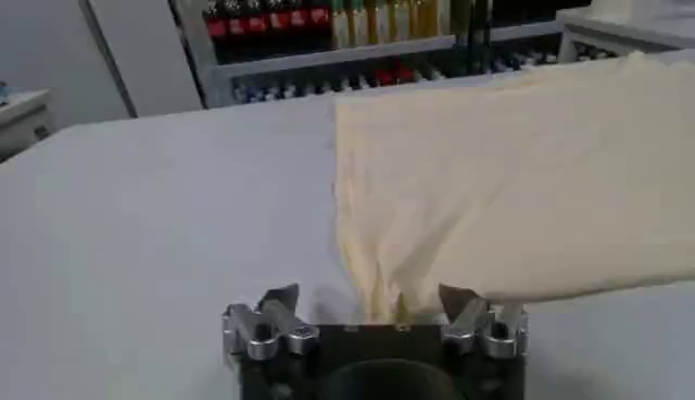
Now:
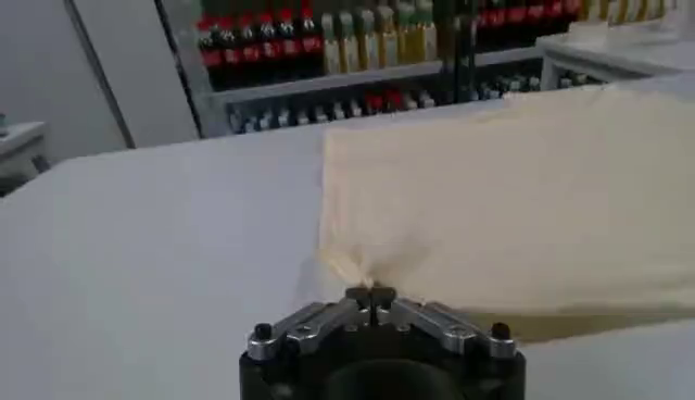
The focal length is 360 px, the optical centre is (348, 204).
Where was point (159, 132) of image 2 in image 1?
[163, 106]
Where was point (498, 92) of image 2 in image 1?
[513, 69]
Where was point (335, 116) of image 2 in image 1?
[343, 91]
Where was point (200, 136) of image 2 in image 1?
[205, 108]
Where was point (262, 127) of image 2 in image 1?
[268, 100]
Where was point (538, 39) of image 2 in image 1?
[557, 12]
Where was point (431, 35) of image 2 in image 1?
[445, 7]
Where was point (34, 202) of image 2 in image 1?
[32, 169]
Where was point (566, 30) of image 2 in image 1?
[588, 4]
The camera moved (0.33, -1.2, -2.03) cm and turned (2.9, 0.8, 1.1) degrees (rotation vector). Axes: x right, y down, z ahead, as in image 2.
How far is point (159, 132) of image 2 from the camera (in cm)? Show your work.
Match in image 1: (163, 106)
Lens distortion: small
Corrected for the turn = (163, 106) rotated by (-2.9, -0.8, -1.1) degrees = (157, 128)
Disparity in y = 128 − 132 = -4 px, too small to triangulate
Estimated depth ≈ 197.5 cm
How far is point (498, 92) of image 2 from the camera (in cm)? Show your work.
Match in image 1: (513, 69)
Lens distortion: small
Corrected for the turn = (513, 69) rotated by (-2.9, -0.8, -1.1) degrees = (502, 87)
Disparity in y = 87 − 92 = -5 px, too small to triangulate
Estimated depth ≈ 143.5 cm
